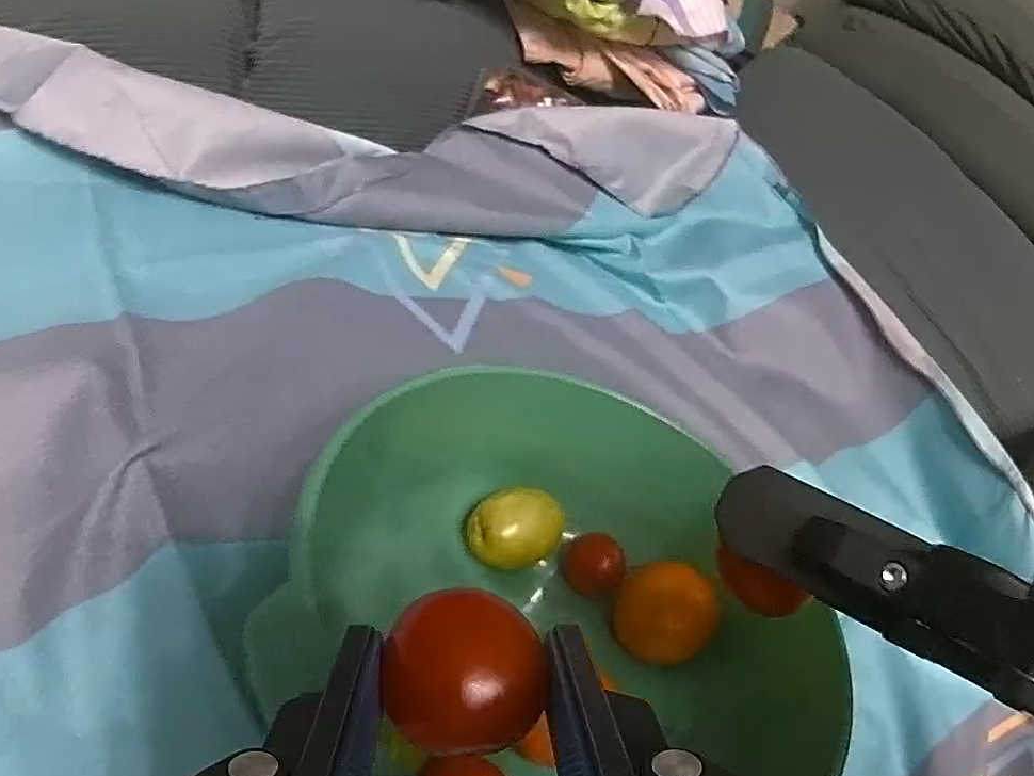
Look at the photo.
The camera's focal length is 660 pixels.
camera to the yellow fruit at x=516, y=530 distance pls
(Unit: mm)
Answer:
The depth is 274 millimetres.
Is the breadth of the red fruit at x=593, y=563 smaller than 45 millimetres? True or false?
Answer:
True
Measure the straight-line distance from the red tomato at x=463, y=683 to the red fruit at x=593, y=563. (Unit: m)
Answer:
I'd say 0.190 metres.
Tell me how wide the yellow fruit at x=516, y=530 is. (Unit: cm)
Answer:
roughly 4.4 centimetres
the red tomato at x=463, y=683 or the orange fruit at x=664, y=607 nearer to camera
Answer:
The red tomato, by the look of it.
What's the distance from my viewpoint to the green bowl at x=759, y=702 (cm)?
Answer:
I'd say 24.3 centimetres.
